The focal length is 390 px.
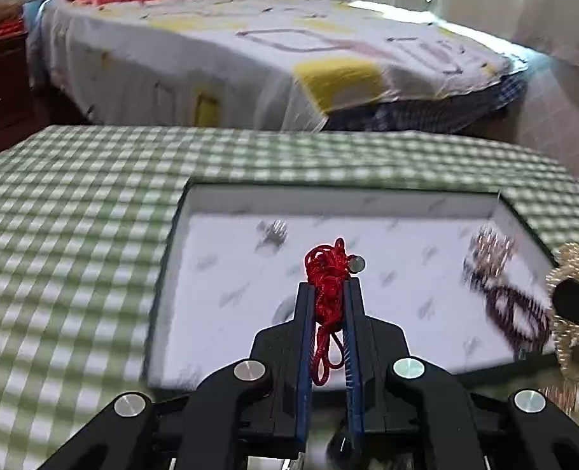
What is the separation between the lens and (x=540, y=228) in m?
0.40

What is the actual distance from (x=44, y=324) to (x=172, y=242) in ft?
0.40

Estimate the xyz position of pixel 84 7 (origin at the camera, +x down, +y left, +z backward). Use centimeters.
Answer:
(-101.6, 99.1, -140.7)

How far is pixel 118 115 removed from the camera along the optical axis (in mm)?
1089

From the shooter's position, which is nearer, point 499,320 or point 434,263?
point 499,320

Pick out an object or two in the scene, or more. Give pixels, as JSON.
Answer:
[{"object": "red cord charm", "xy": [326, 288]}]

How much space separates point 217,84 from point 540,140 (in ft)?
5.19

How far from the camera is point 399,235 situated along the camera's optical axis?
36.6cm

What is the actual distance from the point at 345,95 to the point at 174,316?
53.5cm

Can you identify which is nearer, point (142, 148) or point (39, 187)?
point (39, 187)

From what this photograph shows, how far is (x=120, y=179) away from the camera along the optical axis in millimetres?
407

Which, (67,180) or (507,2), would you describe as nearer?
(67,180)

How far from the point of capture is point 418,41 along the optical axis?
114.5 cm

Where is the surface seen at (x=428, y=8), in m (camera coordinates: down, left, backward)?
(-1.135, -0.684, -1.633)

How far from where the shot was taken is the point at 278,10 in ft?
4.34

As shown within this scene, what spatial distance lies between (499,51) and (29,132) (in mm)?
2318

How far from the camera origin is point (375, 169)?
0.45m

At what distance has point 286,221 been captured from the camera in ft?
1.22
